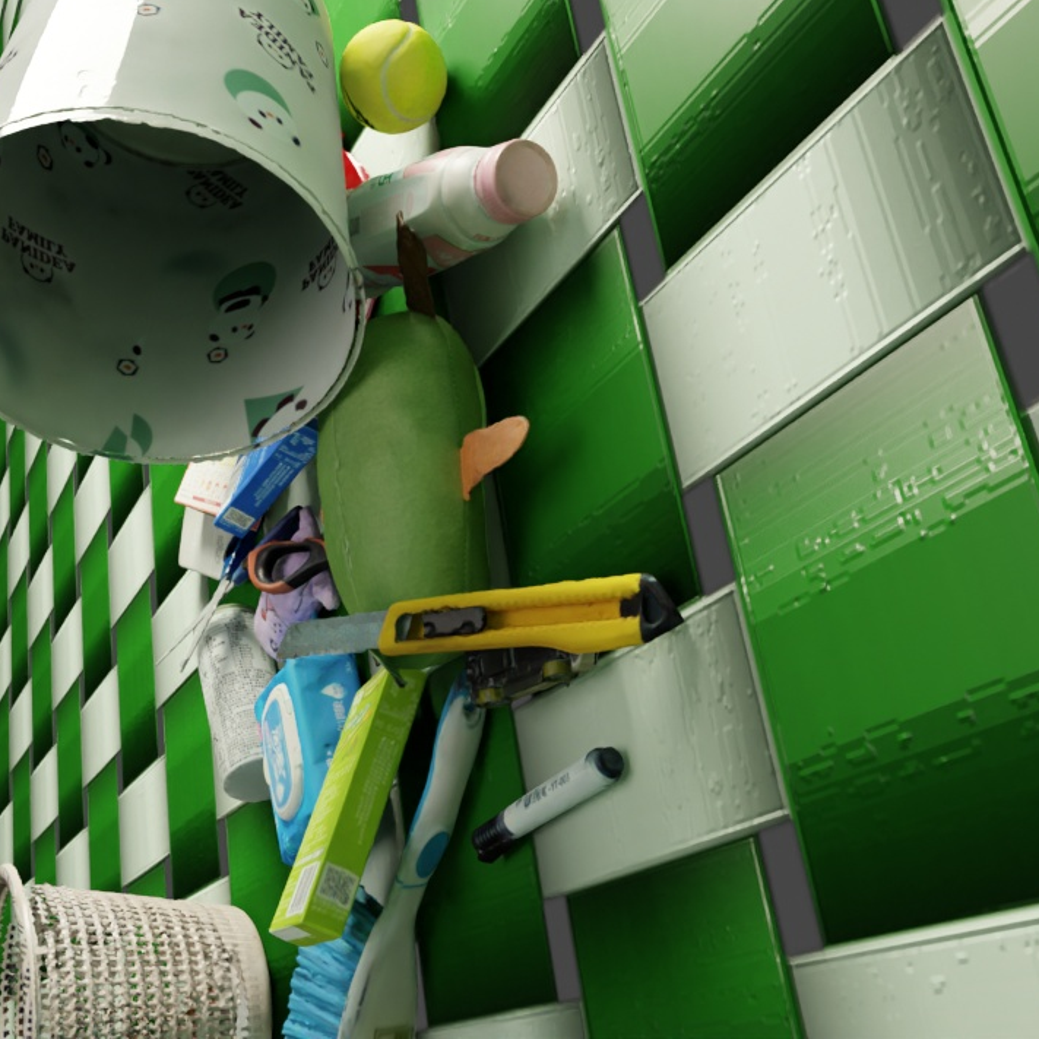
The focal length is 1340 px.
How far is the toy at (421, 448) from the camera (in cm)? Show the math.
Edge pixels: (397, 218), (382, 627)
Actual span across the line of sight: about 22.5 cm
Span in the image = sqrt((397 - 382)^2 + (627 - 218)^2) = 409 px
Distance = focal length * actual span / span in the image = 1340 * 22.5 / 409 = 73.7 cm
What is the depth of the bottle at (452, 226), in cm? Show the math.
Edge pixels: (351, 244), (556, 169)
Actual span across the line of sight: about 12.3 cm
Span in the image = sqrt((556 - 351)^2 + (244 - 169)^2) = 218 px
Distance = focal length * actual span / span in the image = 1340 * 12.3 / 218 = 75.6 cm
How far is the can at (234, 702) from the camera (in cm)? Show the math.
Edge pixels: (226, 604), (258, 801)
Actual span across the line of sight: about 15.0 cm
Span in the image = sqrt((258 - 226)^2 + (801 - 604)^2) = 200 px
Distance = focal length * actual span / span in the image = 1340 * 15.0 / 200 = 100.5 cm
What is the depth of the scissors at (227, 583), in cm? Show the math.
Edge pixels: (303, 506), (174, 670)
Actual span across the line of sight: about 15.8 cm
Span in the image = sqrt((303 - 174)^2 + (670 - 506)^2) = 209 px
Distance = focal length * actual span / span in the image = 1340 * 15.8 / 209 = 101.3 cm
